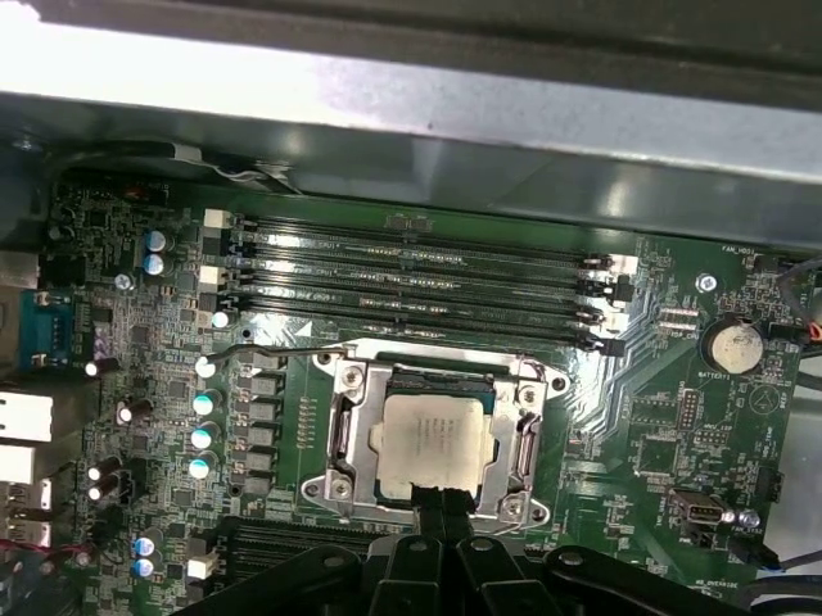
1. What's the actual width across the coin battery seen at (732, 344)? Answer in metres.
0.023 m
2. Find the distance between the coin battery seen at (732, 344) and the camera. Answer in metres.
0.199 m
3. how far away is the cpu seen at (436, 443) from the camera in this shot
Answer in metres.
0.202 m
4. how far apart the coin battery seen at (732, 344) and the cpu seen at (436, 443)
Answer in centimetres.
12.4 cm
